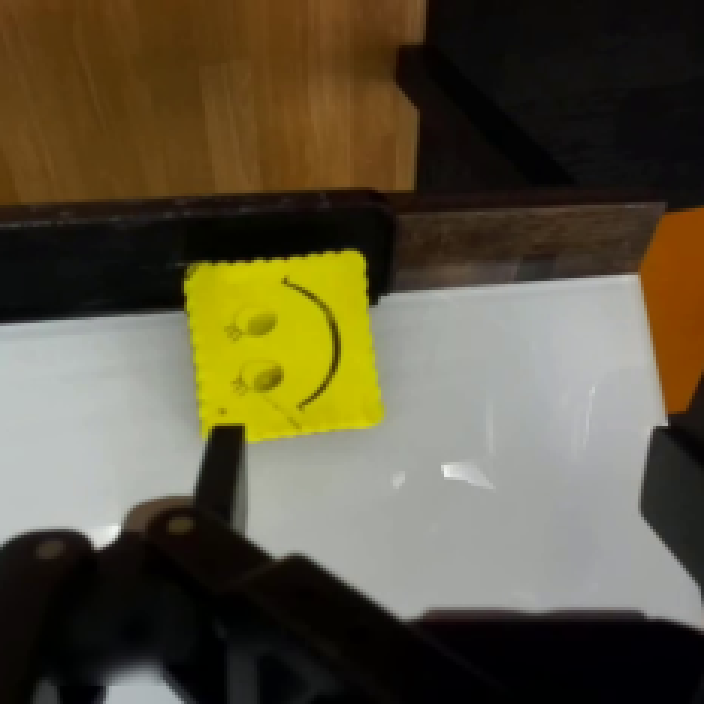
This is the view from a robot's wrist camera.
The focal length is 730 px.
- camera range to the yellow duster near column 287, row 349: 203 mm
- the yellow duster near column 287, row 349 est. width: 50 mm
